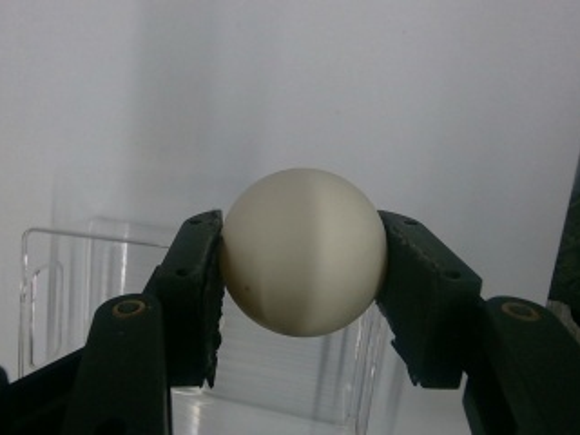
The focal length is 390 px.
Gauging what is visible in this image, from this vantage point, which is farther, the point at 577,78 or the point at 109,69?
the point at 109,69

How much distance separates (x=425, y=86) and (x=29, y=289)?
404 millimetres

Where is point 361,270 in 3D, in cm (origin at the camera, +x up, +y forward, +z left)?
(-1.0, 7.8, -1.4)

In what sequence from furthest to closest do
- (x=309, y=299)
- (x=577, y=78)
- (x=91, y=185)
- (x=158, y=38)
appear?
1. (x=91, y=185)
2. (x=158, y=38)
3. (x=577, y=78)
4. (x=309, y=299)

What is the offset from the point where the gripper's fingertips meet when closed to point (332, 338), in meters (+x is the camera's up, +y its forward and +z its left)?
(-0.094, 0.221, -0.033)

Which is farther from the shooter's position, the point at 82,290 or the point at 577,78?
the point at 82,290

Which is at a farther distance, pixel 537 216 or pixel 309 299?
pixel 537 216

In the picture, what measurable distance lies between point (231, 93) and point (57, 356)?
12.26 inches

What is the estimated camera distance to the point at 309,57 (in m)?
0.31

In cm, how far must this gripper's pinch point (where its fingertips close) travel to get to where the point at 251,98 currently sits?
23.0

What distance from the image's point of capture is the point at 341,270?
76mm

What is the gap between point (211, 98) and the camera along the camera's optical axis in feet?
1.05

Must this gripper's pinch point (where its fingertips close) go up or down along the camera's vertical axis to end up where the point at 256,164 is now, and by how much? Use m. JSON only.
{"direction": "up", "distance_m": 0.052}

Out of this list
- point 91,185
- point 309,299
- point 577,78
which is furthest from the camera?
point 91,185

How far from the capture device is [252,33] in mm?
309

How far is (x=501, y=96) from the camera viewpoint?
0.29 meters

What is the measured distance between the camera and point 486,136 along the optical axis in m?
0.30

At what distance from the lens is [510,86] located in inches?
11.44

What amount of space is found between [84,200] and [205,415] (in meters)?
0.23

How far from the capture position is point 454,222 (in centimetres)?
30.9

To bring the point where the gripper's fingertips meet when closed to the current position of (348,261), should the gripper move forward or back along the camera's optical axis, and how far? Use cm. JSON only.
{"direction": "back", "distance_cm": 3.8}

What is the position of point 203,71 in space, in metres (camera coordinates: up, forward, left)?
(0.120, 0.318, 0.071)

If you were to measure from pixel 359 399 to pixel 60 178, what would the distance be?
0.33 m

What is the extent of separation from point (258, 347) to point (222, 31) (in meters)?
0.27

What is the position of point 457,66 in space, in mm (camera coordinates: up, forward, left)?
(110, 293, -121)

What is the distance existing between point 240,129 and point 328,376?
0.730 ft

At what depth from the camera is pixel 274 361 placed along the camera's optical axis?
1.135 ft
